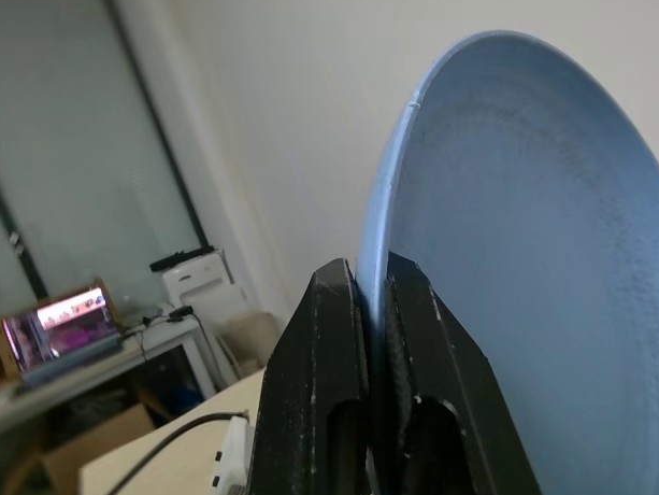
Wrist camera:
d(the spot at pixel x=614, y=269, the spot at pixel x=625, y=313) (cm)	1.9
the spot at pixel x=613, y=187 depth (cm)	18.5
sensor-to-spot at pixel x=343, y=269 distance (cm)	8.2
distance from camera to the spot at pixel x=614, y=269 (cm)	18.2
the spot at pixel x=625, y=313 depth from viewpoint (cm)	17.8
